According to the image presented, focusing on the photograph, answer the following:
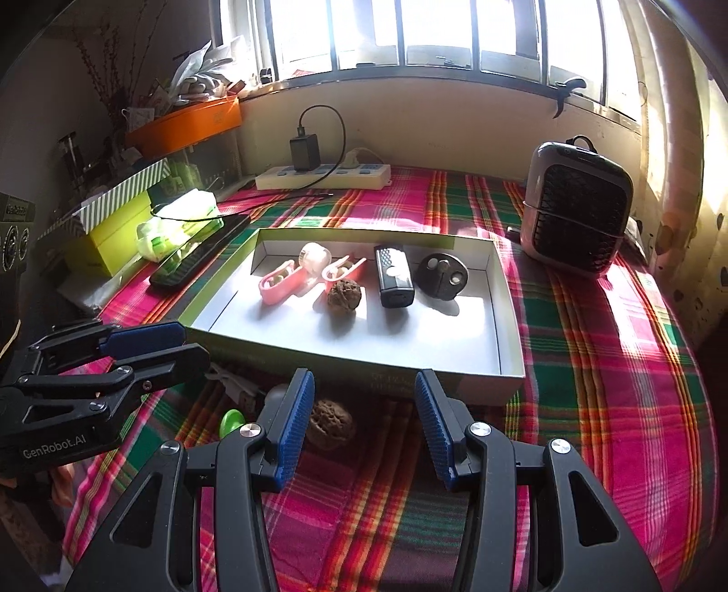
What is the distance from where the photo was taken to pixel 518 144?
0.412 metres

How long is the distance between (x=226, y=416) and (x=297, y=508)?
6.6 cm

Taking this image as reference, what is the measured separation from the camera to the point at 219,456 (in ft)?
0.204

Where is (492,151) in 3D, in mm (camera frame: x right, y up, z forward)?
(255, 300, 443)

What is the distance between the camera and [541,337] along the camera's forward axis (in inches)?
7.63

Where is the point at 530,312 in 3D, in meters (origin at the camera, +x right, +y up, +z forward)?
(0.149, -0.006, 0.214)

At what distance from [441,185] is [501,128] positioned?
0.185 m

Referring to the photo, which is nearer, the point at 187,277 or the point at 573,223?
the point at 573,223

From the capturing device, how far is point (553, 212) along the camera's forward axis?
0.709ft

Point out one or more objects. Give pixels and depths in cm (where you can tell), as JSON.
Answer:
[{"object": "cream wall", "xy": [455, 122], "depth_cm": 43.0}, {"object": "barred window", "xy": [437, 33]}]

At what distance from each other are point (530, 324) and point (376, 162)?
44.3cm

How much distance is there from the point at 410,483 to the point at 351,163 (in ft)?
1.570

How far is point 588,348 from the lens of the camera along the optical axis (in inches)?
7.00

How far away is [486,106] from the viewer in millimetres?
386

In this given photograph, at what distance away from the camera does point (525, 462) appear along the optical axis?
0.206 feet

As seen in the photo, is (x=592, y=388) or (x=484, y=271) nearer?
(x=592, y=388)

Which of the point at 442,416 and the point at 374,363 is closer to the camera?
the point at 442,416

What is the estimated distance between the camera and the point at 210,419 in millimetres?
165
